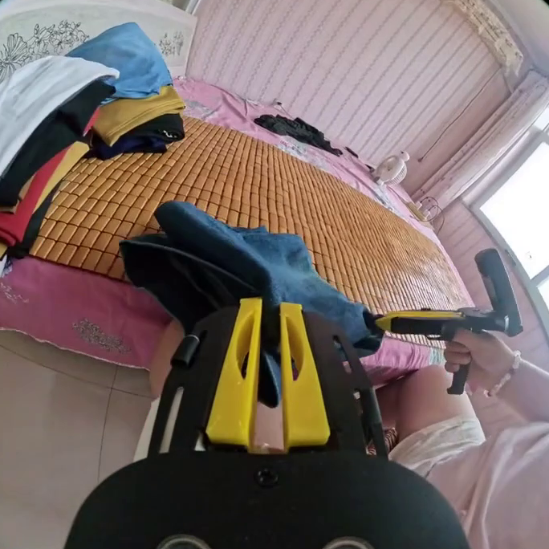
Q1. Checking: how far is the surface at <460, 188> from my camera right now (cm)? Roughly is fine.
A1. About 174 cm.

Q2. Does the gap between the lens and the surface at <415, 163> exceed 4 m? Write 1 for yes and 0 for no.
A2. 0

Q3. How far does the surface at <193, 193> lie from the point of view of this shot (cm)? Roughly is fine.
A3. About 48 cm.

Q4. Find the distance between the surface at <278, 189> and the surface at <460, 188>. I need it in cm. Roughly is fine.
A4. About 222 cm.

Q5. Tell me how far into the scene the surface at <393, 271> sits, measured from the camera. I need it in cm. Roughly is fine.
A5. About 74 cm.

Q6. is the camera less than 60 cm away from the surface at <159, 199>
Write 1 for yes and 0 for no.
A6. 1

